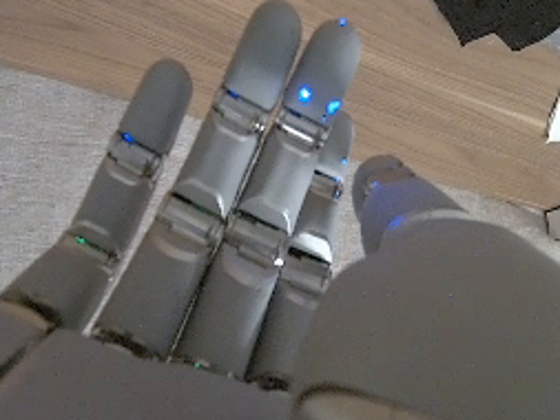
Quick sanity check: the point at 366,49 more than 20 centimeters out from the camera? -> Yes.
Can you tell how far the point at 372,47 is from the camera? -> Approx. 45 centimeters.
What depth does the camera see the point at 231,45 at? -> Approx. 45 centimeters.
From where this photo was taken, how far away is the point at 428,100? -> Approx. 52 centimeters.
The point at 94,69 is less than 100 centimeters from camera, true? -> Yes.
